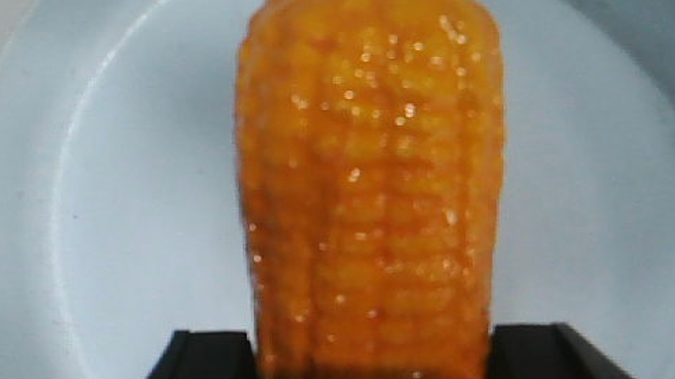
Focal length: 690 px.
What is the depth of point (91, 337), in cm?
18.3
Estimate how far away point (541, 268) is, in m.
0.16
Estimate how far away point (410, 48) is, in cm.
9.0
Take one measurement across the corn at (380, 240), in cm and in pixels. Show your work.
Actual size ≈ 3.6 cm
Edge pixels: (247, 240), (493, 240)
Apparent size = 493 − 247 = 246 px
